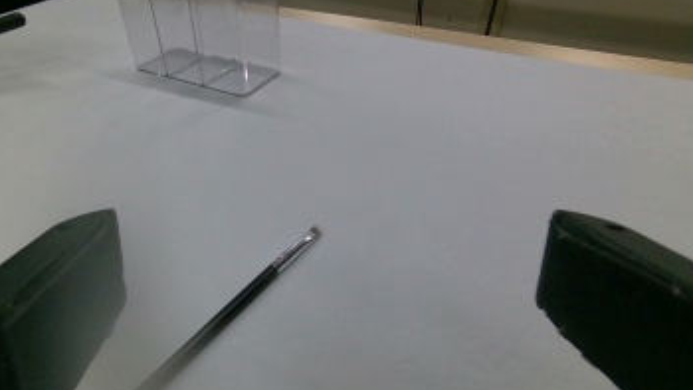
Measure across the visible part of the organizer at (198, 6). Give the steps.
Actual span ≈ 13.3 cm
Edges: (125, 26), (278, 26)
Apparent span = 278 - 125 = 153 px
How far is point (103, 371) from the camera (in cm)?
16.9
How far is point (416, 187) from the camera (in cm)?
25.0
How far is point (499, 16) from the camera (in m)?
1.357
